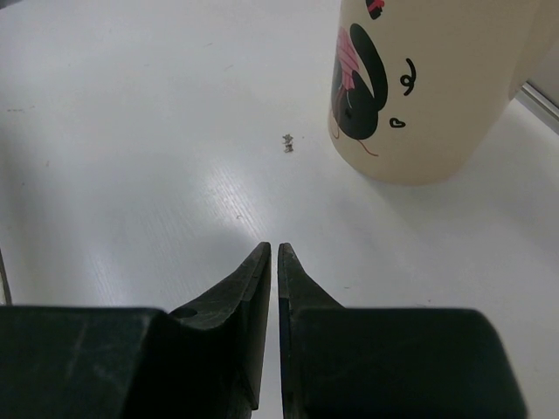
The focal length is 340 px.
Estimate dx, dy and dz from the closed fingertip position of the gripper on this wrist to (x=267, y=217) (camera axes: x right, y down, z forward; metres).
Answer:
(-0.018, -0.006, 0.272)

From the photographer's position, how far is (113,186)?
451mm

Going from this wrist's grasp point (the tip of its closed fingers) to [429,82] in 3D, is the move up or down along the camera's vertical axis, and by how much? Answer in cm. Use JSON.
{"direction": "up", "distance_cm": 12.3}

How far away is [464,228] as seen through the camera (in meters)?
0.404

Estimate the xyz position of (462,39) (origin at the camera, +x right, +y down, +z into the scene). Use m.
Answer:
(0.127, -0.121, 0.246)

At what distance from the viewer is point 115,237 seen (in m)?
0.420

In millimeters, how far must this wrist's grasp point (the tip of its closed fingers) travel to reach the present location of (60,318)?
118

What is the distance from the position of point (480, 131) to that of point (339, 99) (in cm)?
15.2

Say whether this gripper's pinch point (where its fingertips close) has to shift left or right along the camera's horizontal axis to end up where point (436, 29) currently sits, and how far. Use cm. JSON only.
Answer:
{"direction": "right", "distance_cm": 11.2}

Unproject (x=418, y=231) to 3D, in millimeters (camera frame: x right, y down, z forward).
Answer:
(156, 29, 405)

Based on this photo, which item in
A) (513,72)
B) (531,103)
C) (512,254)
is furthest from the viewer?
(531,103)

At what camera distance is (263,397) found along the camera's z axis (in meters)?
0.085

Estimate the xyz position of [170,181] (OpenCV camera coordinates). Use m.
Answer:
(-0.153, -0.034, 0.450)

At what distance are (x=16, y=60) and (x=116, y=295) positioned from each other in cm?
46.5

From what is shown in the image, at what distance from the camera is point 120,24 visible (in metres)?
0.591

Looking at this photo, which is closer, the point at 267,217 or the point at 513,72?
the point at 513,72

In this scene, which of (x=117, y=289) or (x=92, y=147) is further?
(x=92, y=147)

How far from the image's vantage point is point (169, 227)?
1.384 ft

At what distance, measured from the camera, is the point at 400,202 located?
42.1 cm

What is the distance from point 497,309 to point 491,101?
0.216m

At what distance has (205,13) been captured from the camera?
59.1cm

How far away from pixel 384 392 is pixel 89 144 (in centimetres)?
54.7

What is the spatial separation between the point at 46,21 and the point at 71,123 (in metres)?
0.259

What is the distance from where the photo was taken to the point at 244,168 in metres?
0.453

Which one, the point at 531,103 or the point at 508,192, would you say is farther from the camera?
the point at 531,103

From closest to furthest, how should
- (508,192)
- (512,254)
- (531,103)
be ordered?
(512,254) → (508,192) → (531,103)

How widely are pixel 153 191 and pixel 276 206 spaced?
0.533 feet
